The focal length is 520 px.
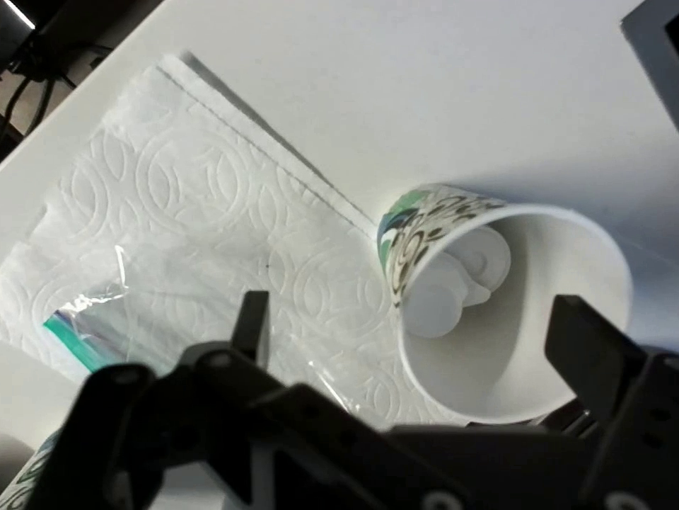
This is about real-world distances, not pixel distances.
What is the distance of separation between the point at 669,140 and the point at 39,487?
33.5 centimetres

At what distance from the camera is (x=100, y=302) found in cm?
28.5

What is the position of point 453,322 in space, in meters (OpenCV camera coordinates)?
(0.049, 0.029, 0.229)

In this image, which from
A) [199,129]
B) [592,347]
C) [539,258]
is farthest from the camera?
[199,129]

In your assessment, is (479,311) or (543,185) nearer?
(479,311)

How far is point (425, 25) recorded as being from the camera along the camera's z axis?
0.859ft

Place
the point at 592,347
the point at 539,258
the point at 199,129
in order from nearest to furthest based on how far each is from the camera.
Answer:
the point at 592,347 < the point at 539,258 < the point at 199,129

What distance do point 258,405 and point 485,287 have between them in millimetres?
180

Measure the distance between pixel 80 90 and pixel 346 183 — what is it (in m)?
0.14

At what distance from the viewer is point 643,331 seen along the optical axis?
0.34 m

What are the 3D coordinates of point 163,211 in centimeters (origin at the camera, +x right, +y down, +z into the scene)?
(-9.5, -2.3, 27.4)

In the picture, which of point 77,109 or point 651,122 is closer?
point 77,109

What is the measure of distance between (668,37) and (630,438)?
26.7 centimetres

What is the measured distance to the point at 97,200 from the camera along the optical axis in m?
0.27

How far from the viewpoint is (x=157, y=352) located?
0.995ft

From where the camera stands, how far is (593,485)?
7.5cm

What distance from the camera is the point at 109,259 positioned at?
27.8 centimetres

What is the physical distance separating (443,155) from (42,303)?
0.779 ft

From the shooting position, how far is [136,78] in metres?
0.25

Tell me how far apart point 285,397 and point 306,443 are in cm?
1.3

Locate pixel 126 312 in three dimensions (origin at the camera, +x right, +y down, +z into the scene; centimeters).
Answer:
(-12.2, 3.3, 29.0)

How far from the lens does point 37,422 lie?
0.31 metres

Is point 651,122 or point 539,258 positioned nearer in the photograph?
point 539,258
